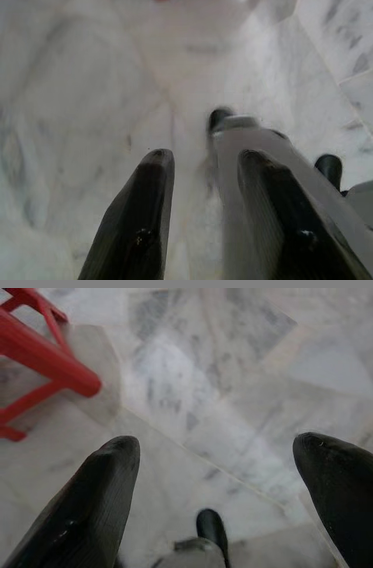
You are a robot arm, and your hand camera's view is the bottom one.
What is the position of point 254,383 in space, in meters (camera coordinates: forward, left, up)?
(0.685, -0.203, 0.122)

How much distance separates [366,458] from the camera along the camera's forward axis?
0.067m

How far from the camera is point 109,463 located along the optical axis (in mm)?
72

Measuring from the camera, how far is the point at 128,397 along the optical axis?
73.9 centimetres

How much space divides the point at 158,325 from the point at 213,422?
1.189ft

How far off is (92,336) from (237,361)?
493 millimetres

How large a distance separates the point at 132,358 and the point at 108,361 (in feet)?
0.280

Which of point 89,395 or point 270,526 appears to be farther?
point 89,395

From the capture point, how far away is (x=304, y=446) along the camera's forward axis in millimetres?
90

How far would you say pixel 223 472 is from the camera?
0.664 m

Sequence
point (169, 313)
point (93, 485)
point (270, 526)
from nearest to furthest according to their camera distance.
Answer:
1. point (93, 485)
2. point (270, 526)
3. point (169, 313)

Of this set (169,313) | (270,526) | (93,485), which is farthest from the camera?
(169,313)

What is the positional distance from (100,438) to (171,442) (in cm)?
23.5

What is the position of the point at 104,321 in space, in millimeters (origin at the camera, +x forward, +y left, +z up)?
(796, 272, 354)

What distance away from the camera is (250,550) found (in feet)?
2.049

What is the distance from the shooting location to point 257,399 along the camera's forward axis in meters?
0.677

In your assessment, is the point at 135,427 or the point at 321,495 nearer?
the point at 321,495

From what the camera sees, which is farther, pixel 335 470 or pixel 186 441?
pixel 186 441

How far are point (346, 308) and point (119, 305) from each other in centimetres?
75.9

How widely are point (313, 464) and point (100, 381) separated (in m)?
0.769

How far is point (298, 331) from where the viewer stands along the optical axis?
0.712 metres

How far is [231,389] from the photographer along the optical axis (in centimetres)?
69.2

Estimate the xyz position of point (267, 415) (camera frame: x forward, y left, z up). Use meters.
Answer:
(0.669, -0.235, 0.026)
